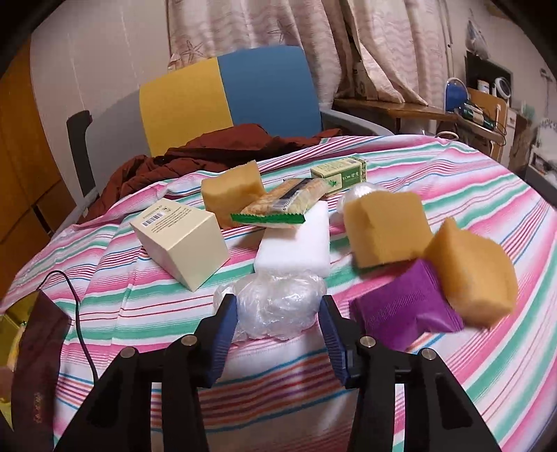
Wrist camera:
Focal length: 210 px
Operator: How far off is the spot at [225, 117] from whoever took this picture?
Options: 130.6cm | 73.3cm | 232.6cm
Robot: 73.3cm
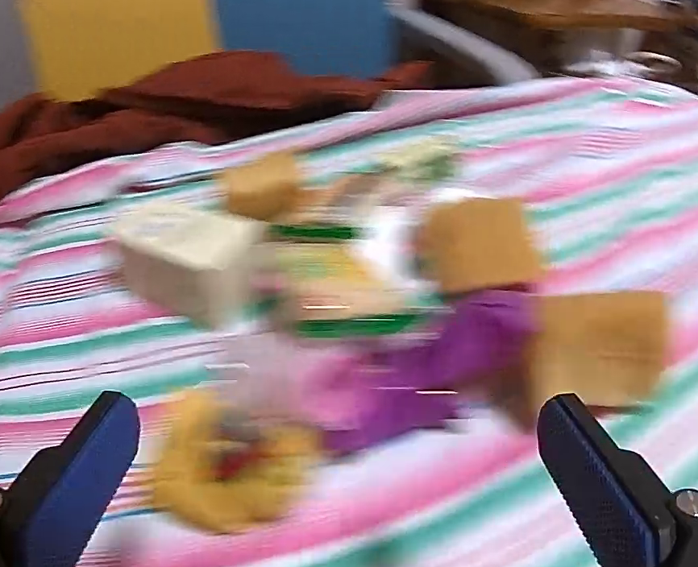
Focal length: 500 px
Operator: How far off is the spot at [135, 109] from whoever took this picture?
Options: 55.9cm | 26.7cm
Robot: 55.9cm
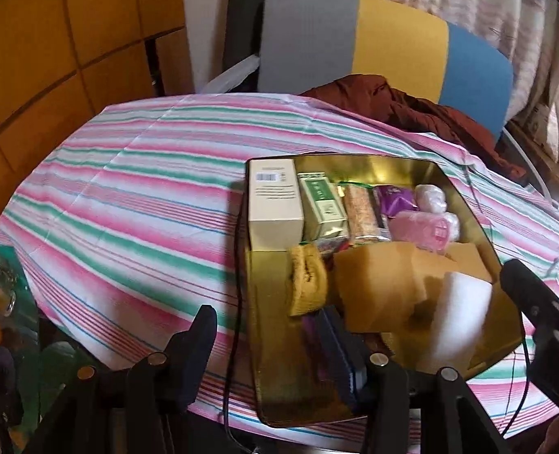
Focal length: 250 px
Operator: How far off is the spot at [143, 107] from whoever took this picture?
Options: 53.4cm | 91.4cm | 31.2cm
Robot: 53.4cm
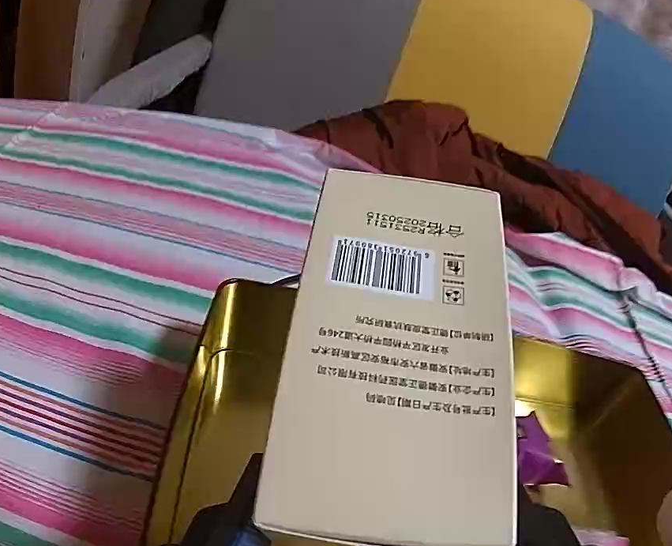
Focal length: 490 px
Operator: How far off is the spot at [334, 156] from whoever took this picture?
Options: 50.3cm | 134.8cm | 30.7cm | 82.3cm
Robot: 50.3cm
